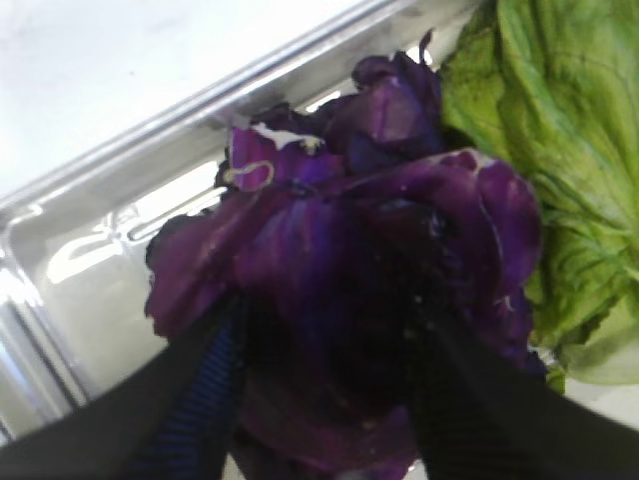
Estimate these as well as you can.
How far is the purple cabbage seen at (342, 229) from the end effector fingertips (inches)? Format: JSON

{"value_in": 1.2}

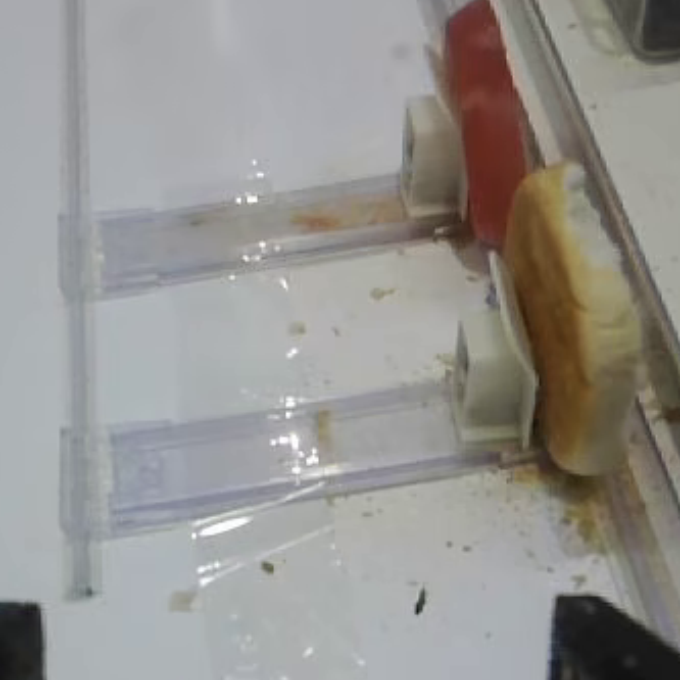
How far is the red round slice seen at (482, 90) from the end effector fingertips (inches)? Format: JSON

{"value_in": 10.2}

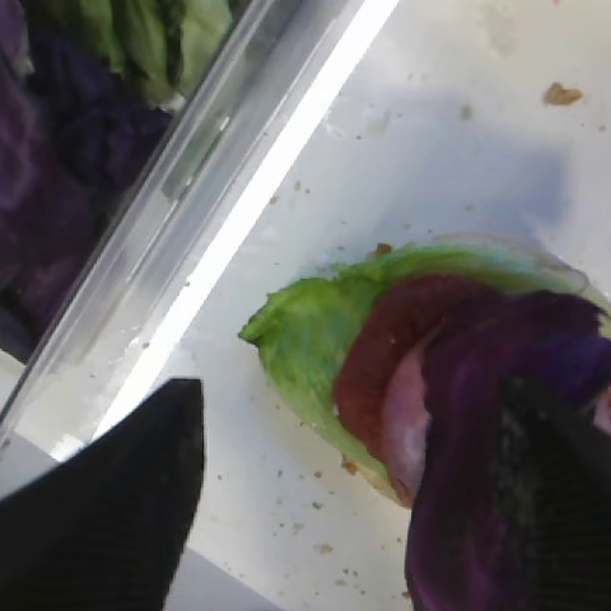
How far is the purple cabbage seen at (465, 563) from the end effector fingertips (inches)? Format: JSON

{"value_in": 2.0}

